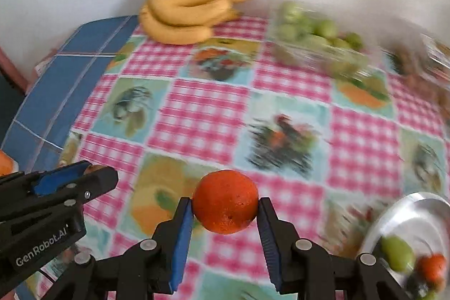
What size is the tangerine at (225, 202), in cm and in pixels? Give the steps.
Physical span: about 3.5 cm
Endpoints: (192, 202), (257, 202)
Span in pixels = 257 - 192 = 65 px
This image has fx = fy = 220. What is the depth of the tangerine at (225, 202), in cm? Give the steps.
Depth = focal length * physical span / span in pixels = 220 * 3.5 / 65 = 11.8 cm
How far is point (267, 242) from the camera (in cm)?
9.1
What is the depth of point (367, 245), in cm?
18.3
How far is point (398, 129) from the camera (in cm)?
25.8
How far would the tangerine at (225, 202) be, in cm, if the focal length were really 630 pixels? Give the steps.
Depth = focal length * physical span / span in pixels = 630 * 3.5 / 65 = 33.9 cm
